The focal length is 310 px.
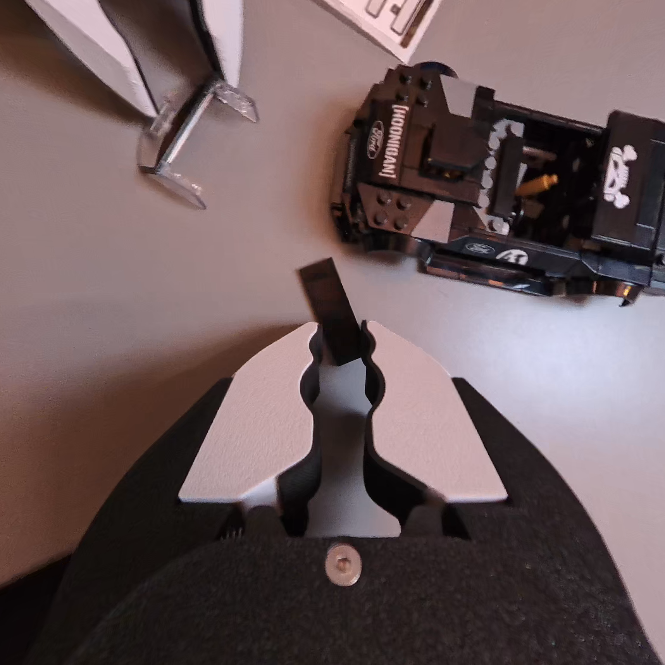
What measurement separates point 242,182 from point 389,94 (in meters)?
0.072

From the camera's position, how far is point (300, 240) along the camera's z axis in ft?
0.488

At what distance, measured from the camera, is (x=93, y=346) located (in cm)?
14.3

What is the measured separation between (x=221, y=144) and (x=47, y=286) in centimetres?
9.9

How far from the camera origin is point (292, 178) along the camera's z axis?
0.490ft

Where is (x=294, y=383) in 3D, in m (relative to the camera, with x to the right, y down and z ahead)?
(-0.011, 0.015, 0.092)

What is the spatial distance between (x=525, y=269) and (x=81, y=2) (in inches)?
7.37

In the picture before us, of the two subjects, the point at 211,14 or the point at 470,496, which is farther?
the point at 211,14

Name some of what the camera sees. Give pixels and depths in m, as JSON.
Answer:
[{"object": "black lego car", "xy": [515, 199], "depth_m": 0.130}]

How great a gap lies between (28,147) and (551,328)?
0.833 feet

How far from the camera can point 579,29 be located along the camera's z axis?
157mm

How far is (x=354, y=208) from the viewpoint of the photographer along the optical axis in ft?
0.438

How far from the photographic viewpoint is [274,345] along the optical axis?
0.111 metres

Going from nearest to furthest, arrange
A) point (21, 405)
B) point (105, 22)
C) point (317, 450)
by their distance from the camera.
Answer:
point (317, 450)
point (105, 22)
point (21, 405)

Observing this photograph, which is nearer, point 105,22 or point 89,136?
point 105,22

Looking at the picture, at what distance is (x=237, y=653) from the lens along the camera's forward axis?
40mm

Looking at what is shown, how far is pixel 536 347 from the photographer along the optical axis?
5.98 inches

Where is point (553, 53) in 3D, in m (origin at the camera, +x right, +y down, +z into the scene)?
(0.110, -0.137, 0.156)
